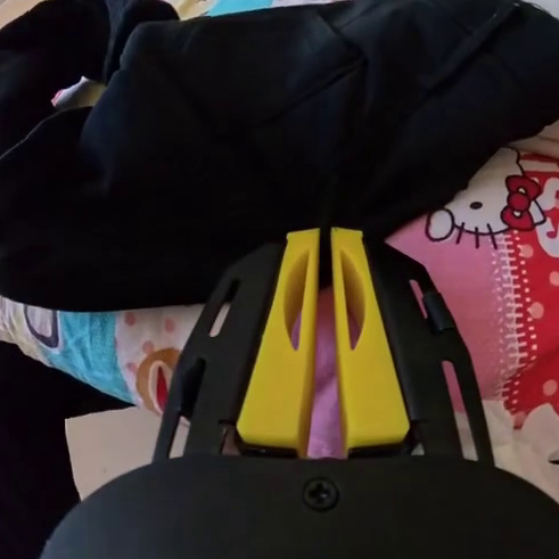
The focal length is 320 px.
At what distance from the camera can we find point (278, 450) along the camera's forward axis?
0.062 metres

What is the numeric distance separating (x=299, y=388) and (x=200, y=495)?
0.032m

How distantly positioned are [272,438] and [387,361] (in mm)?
33

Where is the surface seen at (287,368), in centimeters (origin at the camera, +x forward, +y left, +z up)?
(7.5, -0.2, -2.1)

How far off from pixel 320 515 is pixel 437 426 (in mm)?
32

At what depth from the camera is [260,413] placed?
67mm

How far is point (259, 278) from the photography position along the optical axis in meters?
0.099

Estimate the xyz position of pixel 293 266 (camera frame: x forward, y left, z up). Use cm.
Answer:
(10.3, -0.4, 0.4)

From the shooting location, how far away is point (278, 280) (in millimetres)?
100

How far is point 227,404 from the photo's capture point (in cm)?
6.9

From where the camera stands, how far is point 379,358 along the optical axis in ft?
0.245

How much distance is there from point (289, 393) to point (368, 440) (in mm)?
20

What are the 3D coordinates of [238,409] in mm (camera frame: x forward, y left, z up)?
(69, 10, -29)

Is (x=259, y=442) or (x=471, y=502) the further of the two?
(x=259, y=442)

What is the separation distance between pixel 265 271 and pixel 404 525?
0.078m

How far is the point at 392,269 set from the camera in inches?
3.81

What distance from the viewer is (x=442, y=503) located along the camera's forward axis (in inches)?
1.64

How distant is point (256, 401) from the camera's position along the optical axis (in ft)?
0.227
